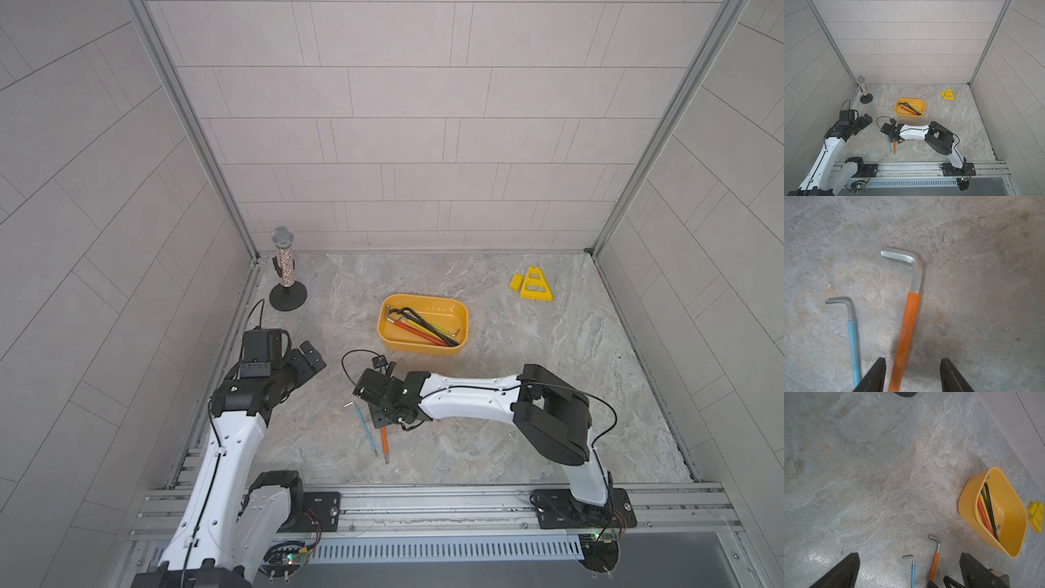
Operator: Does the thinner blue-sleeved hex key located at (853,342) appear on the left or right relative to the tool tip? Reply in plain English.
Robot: Should be left.
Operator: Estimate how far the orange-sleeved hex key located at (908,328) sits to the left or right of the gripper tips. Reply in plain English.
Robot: About 0.005 m left, I think.
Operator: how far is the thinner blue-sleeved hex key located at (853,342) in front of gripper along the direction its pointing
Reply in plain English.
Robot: About 0.020 m.
